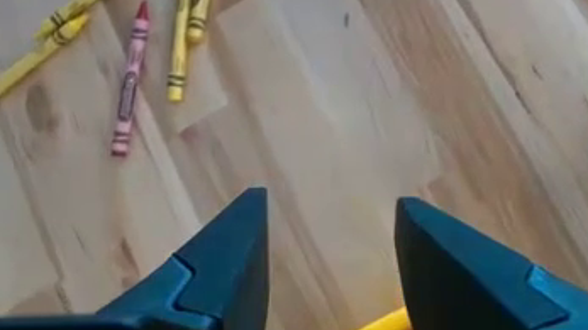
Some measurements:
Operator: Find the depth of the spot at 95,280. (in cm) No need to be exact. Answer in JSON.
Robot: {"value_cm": 32}
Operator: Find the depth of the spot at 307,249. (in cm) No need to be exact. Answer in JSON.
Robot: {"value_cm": 29}
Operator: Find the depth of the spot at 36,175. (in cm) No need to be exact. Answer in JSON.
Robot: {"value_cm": 33}
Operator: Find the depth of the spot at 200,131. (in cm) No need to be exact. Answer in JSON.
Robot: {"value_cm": 31}
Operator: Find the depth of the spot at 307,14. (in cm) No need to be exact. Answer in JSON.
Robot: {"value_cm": 30}
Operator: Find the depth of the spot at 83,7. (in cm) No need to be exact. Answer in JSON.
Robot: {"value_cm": 33}
